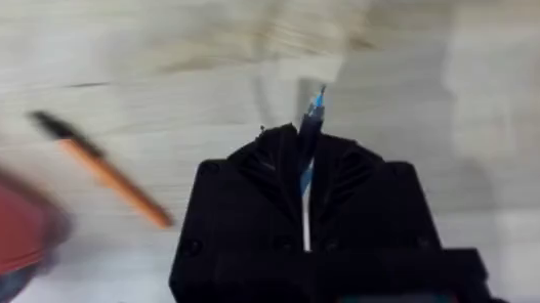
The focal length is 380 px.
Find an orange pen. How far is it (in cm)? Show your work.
Pixel: (76, 145)
Edges: (36, 111), (169, 225)
Span in the image = √((169 - 36)² + (225 - 111)²) = 175 px
Physical span ≈ 14.6 cm
Distance from the camera = focal length × physical span / span in the image = 380 × 14.6 / 175 = 31.7 cm
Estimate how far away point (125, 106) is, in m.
0.306
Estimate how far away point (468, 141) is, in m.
0.287
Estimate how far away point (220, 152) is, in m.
0.308
